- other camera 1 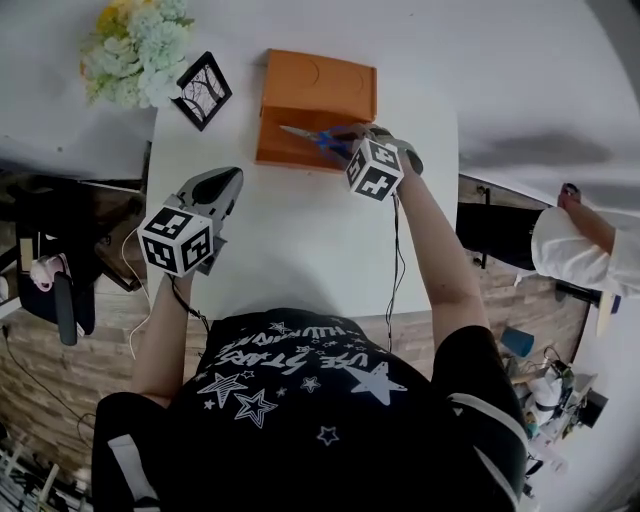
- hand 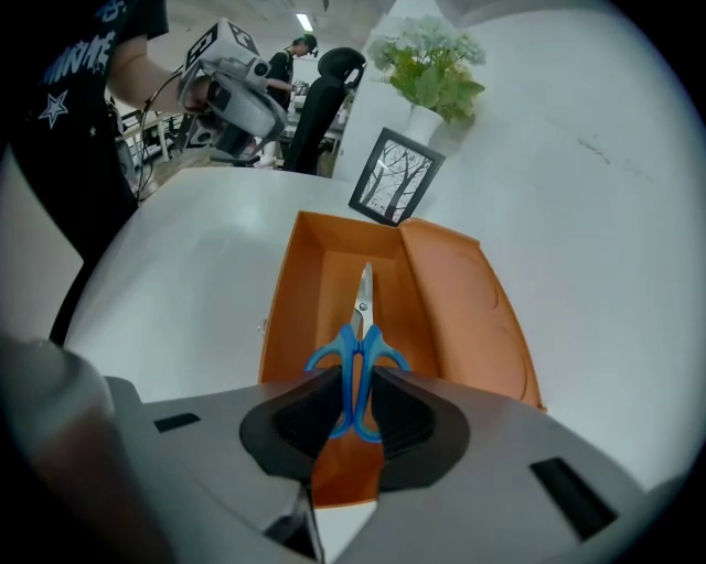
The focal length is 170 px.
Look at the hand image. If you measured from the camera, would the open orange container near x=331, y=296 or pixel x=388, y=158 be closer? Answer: the open orange container near x=331, y=296
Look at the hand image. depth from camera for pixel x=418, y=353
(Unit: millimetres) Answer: 182 millimetres
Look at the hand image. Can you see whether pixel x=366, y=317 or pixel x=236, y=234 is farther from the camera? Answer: pixel x=236, y=234
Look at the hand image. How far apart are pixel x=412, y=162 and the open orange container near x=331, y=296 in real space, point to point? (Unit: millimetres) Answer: 267 millimetres
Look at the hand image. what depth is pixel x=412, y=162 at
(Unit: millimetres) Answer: 246 millimetres
